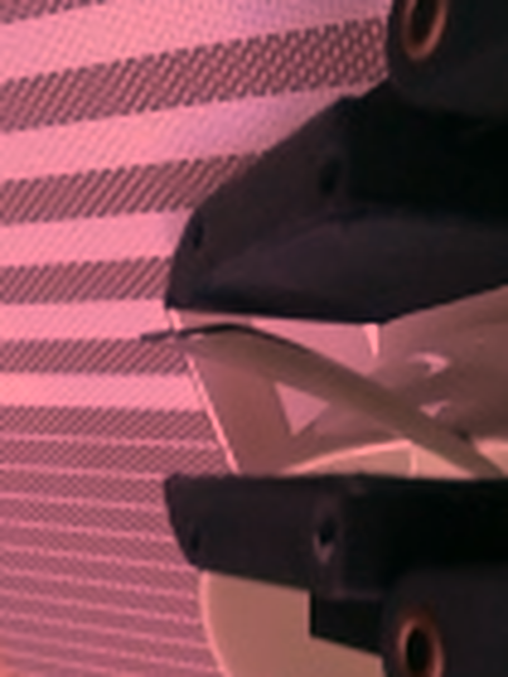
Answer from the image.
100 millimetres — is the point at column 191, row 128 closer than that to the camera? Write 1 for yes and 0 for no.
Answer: 0
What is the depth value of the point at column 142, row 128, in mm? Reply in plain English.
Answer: Close to 229 millimetres.
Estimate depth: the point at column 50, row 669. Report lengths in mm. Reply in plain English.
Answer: 396 millimetres.
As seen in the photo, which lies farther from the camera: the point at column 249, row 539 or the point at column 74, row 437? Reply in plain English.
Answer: I'd go with the point at column 74, row 437.
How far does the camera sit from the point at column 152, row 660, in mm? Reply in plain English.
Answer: Roughly 360 millimetres.
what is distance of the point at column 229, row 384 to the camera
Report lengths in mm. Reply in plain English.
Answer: Its depth is about 239 millimetres.
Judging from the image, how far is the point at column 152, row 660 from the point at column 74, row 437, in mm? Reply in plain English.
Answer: They're about 105 millimetres apart.
